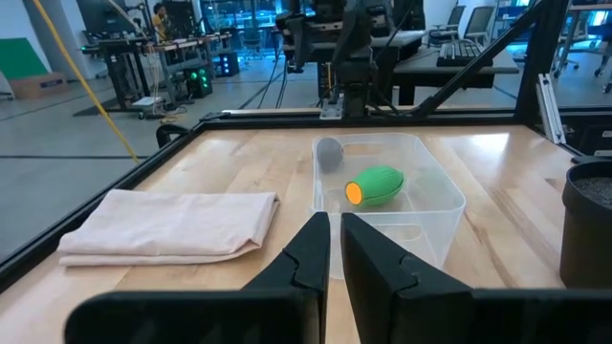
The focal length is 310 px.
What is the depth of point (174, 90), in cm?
376.5
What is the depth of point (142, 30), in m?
3.638
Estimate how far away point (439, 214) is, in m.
0.251
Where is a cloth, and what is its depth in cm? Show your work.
Position in the image: (147, 228)
Opposite edges: (80, 227), (268, 227)
Span in pixels = 268 - 80 = 188 px
Physical span: about 22.0 cm
Depth = focal length * physical span / span in pixels = 310 * 22.0 / 188 = 36.3 cm
